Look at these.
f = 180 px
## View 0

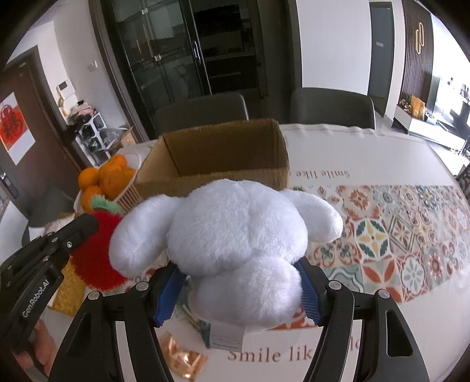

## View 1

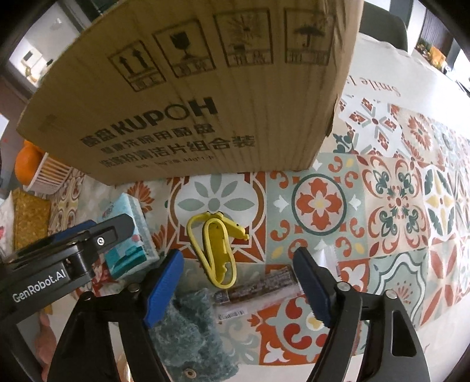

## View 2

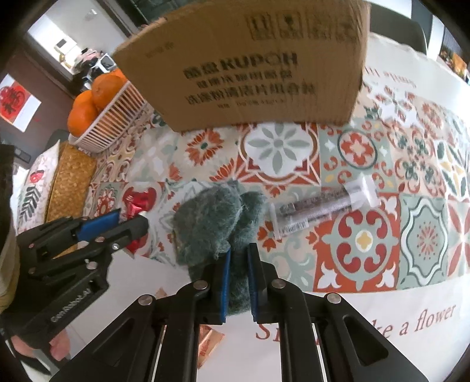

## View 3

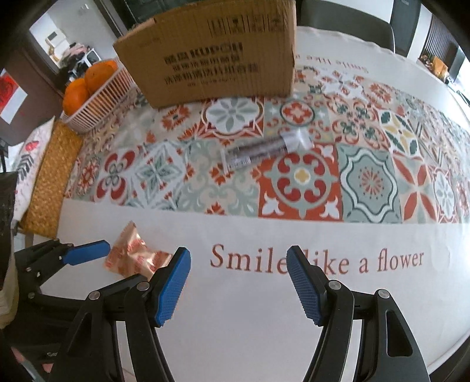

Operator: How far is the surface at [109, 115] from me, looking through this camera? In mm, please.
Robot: 307 mm
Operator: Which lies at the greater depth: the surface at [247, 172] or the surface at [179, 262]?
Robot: the surface at [247, 172]
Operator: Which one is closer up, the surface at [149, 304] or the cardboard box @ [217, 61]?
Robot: the surface at [149, 304]
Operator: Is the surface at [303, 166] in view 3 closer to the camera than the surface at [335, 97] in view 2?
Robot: no
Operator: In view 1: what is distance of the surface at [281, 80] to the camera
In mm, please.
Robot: 61 mm
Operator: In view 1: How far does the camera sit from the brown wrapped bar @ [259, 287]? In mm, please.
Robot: 123 mm
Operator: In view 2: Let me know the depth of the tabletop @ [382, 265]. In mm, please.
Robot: 124 mm
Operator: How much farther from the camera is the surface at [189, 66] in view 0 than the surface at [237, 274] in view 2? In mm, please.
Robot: 1011 mm
